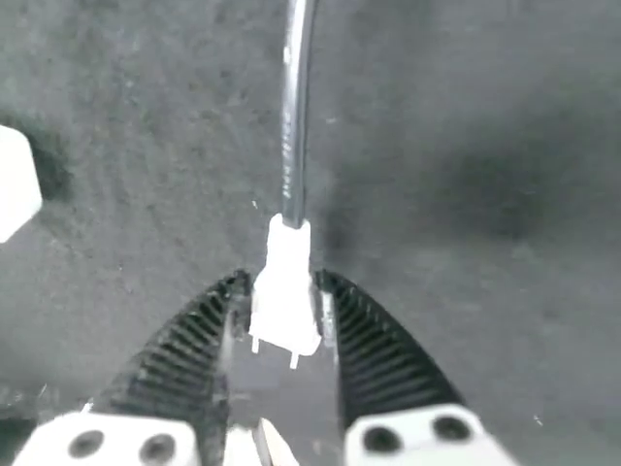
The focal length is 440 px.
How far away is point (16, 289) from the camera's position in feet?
0.610

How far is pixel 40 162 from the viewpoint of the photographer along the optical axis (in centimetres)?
14.0

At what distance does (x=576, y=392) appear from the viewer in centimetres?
17.7

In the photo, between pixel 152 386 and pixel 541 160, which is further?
pixel 541 160

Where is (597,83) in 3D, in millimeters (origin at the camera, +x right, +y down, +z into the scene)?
(68, -33, 102)

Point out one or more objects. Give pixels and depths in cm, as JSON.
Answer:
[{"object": "white two-prong plug", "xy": [285, 315], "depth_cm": 11.9}]

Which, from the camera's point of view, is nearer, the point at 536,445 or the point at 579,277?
the point at 579,277

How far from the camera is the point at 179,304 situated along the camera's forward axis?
0.176 m

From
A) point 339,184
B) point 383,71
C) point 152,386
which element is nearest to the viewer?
point 152,386

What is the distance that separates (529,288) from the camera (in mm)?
145

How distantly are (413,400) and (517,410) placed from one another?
13.5 cm

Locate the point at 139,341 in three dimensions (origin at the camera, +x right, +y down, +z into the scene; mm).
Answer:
(-74, 51, 197)

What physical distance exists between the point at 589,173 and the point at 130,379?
4.79 inches

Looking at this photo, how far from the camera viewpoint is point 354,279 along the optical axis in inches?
6.05

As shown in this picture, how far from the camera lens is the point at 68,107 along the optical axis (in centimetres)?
12.6

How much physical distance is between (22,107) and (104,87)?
0.093 feet

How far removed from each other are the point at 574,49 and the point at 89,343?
0.700 feet

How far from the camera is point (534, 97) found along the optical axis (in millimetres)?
106
